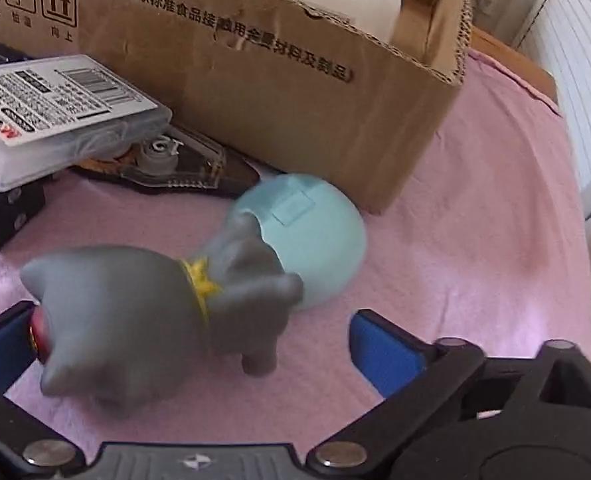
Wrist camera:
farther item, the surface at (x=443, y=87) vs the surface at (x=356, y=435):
surface at (x=443, y=87)
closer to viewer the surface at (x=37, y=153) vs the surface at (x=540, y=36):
surface at (x=37, y=153)
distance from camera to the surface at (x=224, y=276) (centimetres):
12.0
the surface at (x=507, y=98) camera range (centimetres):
32.8
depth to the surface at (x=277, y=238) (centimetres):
17.3
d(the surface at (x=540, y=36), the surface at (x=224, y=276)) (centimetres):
118.2
